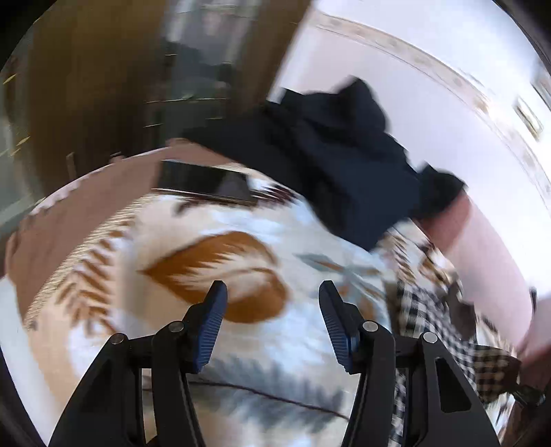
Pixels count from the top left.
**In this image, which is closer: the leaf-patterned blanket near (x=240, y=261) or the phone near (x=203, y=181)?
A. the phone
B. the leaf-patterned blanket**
B

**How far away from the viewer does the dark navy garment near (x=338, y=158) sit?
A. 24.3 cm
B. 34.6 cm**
B

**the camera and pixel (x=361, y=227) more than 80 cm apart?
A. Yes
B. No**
B

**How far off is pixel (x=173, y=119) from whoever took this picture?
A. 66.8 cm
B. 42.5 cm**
A

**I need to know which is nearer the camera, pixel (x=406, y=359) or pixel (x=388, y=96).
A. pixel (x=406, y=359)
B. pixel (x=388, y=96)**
A

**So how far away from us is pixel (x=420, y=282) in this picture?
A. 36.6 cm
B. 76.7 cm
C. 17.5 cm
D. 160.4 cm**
A

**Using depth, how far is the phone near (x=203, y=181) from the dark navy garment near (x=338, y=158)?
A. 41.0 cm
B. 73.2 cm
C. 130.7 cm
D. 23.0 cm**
D

